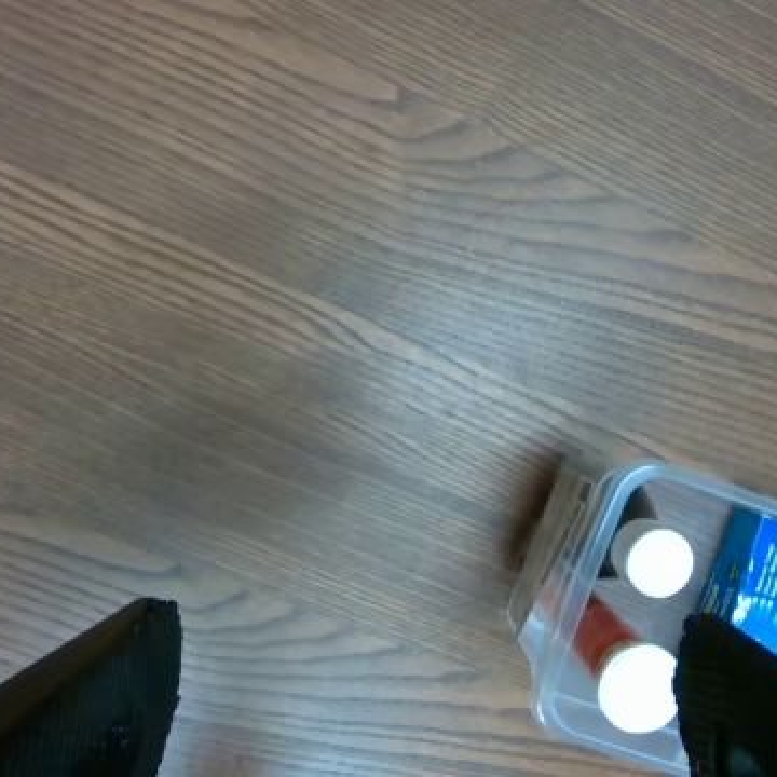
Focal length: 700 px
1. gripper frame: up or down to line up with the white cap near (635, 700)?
Down.
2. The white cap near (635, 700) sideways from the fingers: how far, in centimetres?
8.1 centimetres to the right.
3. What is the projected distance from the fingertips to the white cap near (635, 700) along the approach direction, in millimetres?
119 millimetres.
